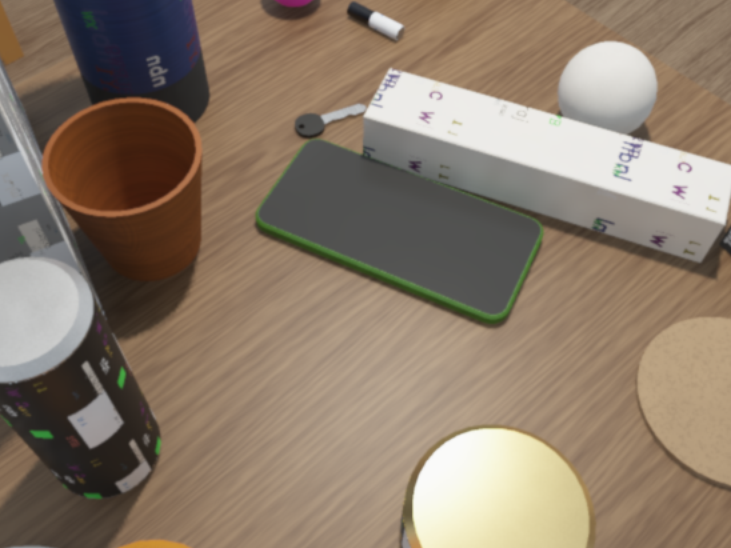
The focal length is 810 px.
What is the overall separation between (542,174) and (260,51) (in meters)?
0.224

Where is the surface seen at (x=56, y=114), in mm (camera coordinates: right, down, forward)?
(-201, -104, 530)

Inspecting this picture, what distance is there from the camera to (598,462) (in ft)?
1.322

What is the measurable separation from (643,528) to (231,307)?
241 mm

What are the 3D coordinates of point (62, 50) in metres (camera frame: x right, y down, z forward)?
(-0.725, -0.535, 1.947)

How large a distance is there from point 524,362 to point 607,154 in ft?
0.433

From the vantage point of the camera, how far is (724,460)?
400 millimetres

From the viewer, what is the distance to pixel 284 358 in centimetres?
43.3

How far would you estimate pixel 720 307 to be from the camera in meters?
0.455

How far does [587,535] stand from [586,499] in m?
0.016

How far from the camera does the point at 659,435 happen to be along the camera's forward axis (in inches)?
16.03

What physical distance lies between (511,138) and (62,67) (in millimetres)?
309

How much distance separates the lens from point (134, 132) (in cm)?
44.6

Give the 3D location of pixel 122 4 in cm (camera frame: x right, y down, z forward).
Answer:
(-12.9, -14.3, 43.4)

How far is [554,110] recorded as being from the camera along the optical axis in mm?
539

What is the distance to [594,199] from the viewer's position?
1.518 feet

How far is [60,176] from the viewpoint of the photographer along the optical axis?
42.0cm

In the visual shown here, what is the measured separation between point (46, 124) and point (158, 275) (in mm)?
150
